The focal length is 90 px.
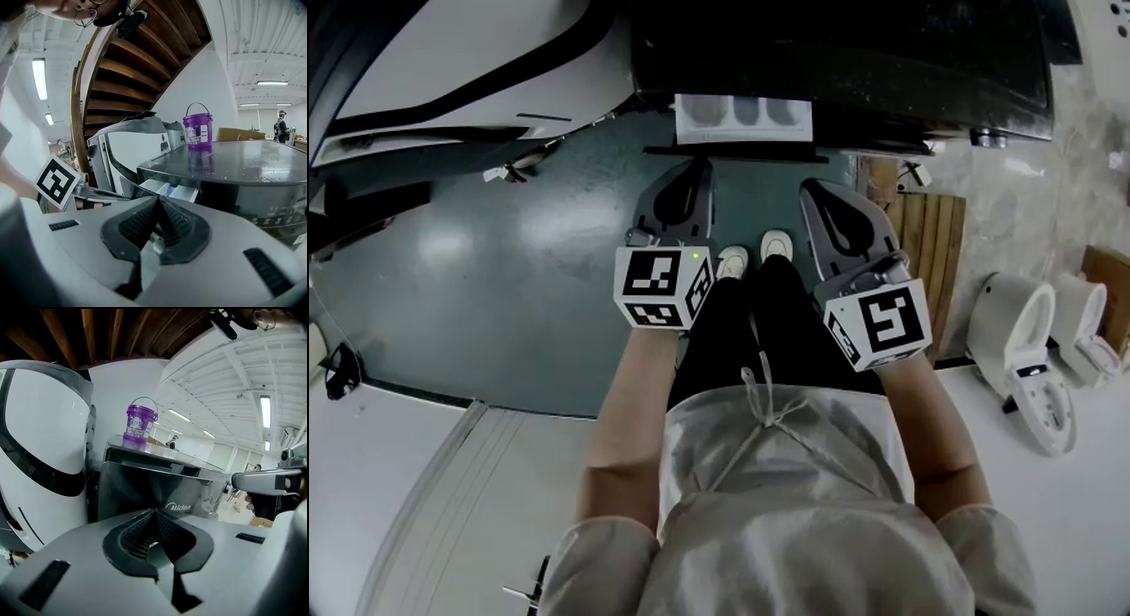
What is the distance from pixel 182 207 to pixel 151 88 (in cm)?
174.0

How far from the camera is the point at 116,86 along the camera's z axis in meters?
1.049

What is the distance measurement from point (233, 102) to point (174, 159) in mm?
1589

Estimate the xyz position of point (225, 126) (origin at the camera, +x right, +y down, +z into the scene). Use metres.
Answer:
(1.139, -0.434, 1.144)

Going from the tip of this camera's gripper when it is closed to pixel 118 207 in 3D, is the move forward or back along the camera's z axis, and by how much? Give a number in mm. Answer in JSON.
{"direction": "back", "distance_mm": 37}

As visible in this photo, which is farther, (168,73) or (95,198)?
(168,73)

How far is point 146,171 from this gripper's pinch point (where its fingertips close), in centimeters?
15.6

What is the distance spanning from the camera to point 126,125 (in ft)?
1.760

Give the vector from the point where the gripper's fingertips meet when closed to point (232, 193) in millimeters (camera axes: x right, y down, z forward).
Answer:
(131, 18, 5)

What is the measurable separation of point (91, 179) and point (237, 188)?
162.9cm

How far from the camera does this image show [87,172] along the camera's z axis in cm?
121.3

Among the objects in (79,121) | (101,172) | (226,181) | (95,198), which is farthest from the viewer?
(79,121)

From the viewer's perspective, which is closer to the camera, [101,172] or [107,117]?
[101,172]

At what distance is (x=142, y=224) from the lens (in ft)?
0.241

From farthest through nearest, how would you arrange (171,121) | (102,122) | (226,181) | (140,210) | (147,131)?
1. (171,121)
2. (102,122)
3. (147,131)
4. (226,181)
5. (140,210)

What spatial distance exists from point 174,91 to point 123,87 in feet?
2.897

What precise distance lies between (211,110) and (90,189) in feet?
5.446

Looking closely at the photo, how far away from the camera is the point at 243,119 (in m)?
3.673

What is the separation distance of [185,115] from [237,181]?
1571 mm

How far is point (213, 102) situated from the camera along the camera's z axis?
3.710 ft

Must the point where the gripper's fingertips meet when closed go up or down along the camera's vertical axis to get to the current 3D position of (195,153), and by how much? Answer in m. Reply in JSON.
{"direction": "up", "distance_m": 0.050}

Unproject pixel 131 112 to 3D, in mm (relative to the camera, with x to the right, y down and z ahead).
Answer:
(-433, -772, 1604)

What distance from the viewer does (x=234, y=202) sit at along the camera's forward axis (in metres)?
0.114

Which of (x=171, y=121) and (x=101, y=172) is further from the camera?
(x=171, y=121)

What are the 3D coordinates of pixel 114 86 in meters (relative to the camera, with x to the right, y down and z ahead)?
(-0.548, -0.921, 1.029)

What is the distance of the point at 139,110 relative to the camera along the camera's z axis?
66.78 inches

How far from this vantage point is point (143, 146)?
1.747 ft
